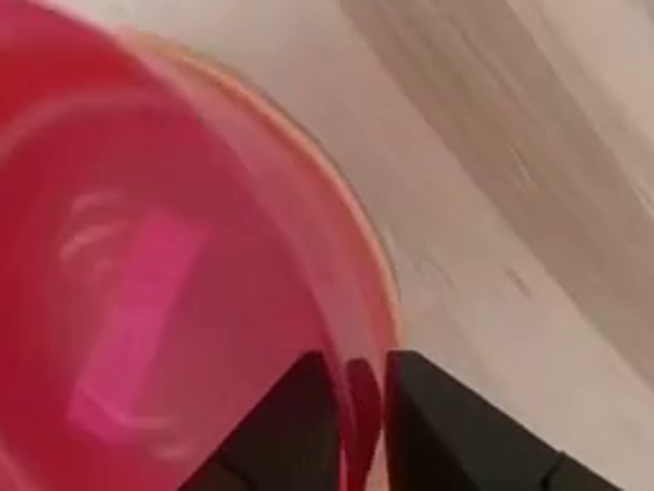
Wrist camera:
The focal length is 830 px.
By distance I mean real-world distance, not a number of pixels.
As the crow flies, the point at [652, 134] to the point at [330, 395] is 113 millimetres.
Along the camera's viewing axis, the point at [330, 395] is 91 millimetres out.
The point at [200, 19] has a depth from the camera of 174 millimetres.
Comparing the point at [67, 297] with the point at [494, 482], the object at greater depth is the point at [67, 297].
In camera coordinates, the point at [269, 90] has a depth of 176 millimetres.
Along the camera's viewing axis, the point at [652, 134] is 173 millimetres out.
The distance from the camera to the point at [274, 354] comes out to 163 millimetres.
